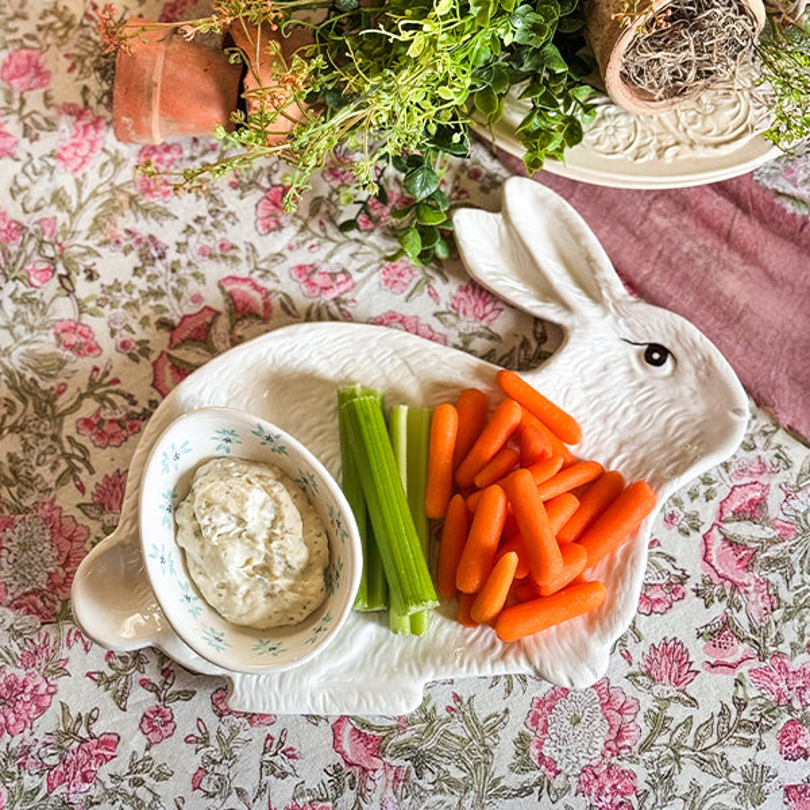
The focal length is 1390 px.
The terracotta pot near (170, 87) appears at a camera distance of 70.6 centimetres.
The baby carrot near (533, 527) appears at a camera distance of 67.8 centimetres.
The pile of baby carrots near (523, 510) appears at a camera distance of 68.1 centimetres.
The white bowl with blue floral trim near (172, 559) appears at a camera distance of 66.6 centimetres.
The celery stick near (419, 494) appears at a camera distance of 70.9 centimetres.
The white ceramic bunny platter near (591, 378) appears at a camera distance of 72.3 centimetres.
